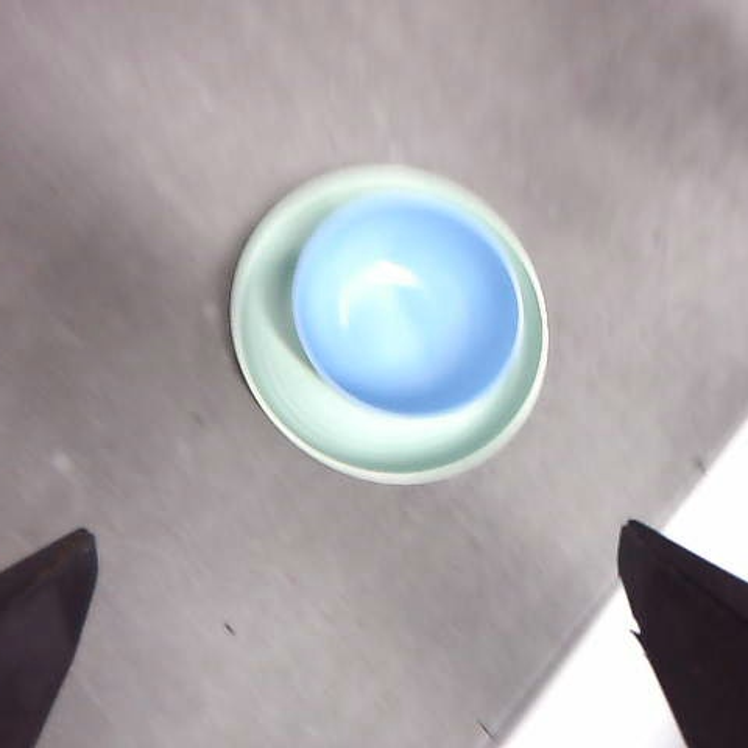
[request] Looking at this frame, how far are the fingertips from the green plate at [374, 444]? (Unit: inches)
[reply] Around 12 inches.
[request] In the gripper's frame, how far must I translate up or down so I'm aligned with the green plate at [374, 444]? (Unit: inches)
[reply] 5 inches down.
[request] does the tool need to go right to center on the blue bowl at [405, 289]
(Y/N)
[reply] Y.
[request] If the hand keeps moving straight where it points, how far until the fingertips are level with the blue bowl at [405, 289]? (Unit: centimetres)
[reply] Around 36 centimetres.
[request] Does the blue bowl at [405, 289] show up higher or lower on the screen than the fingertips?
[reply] Higher.
